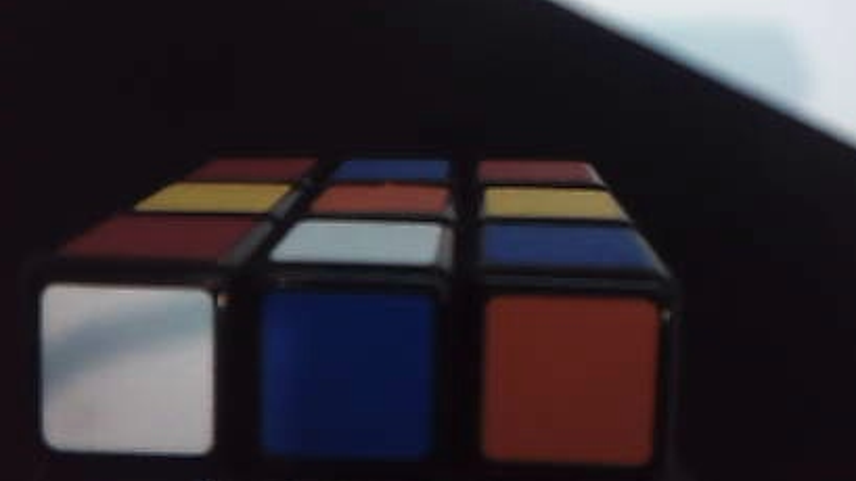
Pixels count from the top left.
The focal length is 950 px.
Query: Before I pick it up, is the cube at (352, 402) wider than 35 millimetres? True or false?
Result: False
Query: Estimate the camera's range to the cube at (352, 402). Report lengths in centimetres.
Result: 8.3
